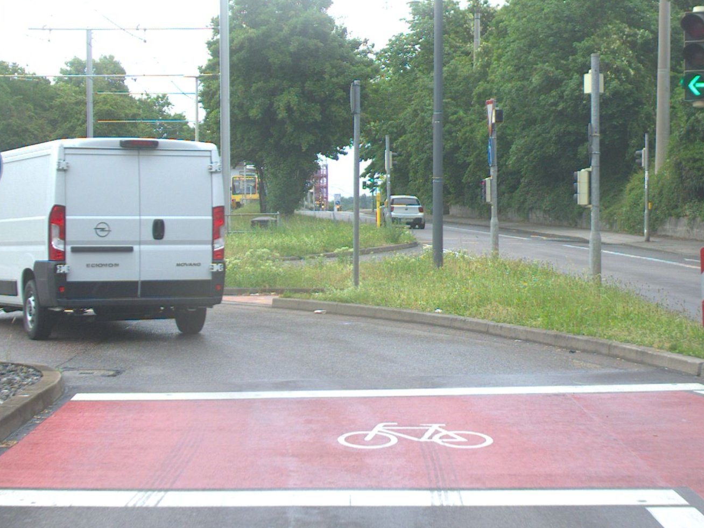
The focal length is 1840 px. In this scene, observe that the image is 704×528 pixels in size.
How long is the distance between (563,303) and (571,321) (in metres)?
2.01

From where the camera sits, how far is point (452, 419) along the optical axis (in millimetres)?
13096

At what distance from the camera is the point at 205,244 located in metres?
20.2

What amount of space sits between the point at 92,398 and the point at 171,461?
358cm

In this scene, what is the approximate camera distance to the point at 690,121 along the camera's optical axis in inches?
2353

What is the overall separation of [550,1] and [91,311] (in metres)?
57.9

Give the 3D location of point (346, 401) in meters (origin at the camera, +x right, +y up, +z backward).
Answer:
(-0.04, -1.05, -14.17)

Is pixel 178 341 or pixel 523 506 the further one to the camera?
pixel 178 341

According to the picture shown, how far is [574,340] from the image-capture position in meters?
18.9

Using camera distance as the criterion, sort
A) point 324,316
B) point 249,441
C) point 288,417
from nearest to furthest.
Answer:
point 249,441
point 288,417
point 324,316

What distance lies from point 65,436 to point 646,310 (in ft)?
30.0

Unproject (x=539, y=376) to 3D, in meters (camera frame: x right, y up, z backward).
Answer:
(1.61, -0.96, -15.91)

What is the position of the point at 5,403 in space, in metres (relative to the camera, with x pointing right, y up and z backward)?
(-2.43, -0.97, -12.96)

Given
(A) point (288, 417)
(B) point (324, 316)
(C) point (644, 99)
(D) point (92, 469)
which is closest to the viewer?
(D) point (92, 469)

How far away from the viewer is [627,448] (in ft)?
37.9

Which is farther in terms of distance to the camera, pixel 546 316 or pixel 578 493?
pixel 546 316

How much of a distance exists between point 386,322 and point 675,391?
25.1 feet

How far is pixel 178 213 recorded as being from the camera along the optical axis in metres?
20.0

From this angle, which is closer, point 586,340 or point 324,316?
point 586,340

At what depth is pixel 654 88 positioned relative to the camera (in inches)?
2827

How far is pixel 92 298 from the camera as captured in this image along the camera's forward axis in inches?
777

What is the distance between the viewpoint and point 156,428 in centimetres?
1249

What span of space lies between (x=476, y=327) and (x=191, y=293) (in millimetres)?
3382
